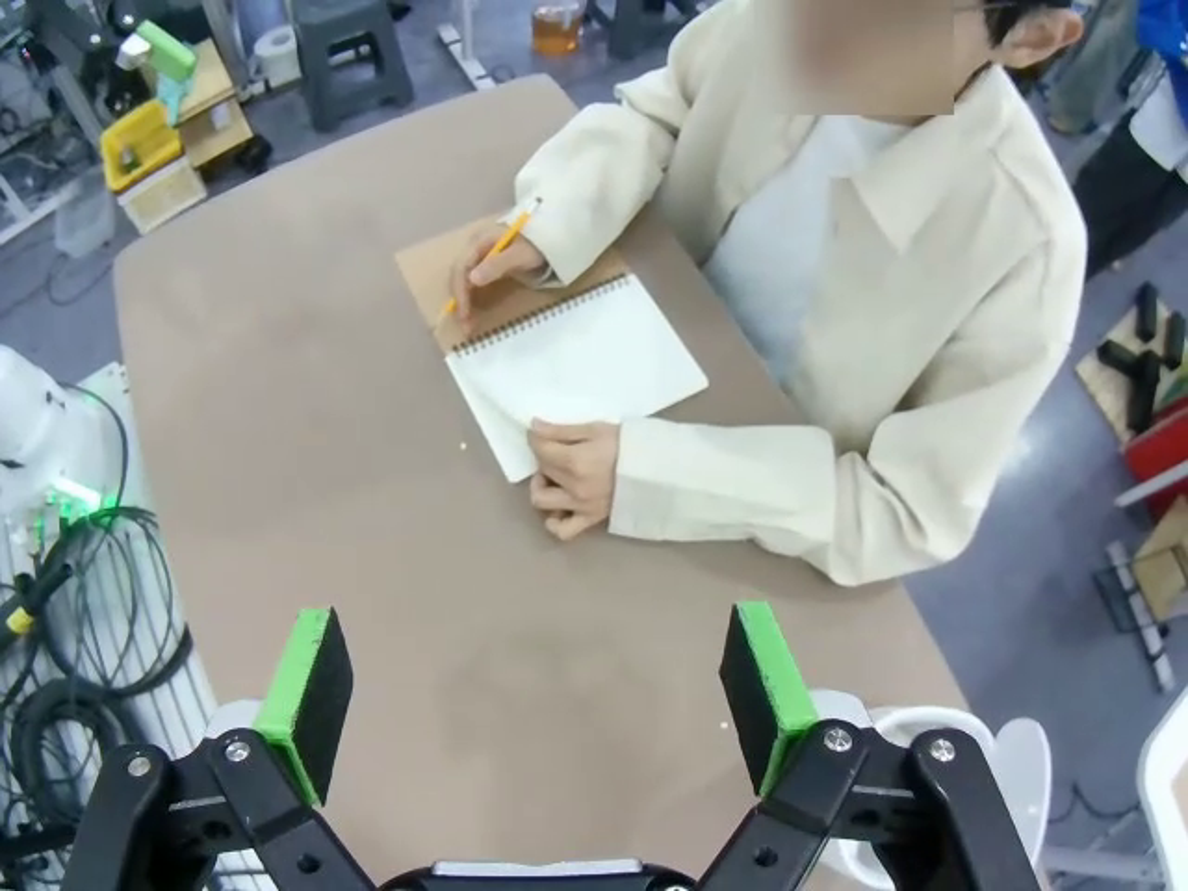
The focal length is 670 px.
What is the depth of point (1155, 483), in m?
1.440
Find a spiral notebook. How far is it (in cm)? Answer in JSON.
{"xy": [587, 351], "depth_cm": 63.0}
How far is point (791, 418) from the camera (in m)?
0.621
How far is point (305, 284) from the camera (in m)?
0.637
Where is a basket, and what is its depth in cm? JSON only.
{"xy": [175, 186], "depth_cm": 155.9}
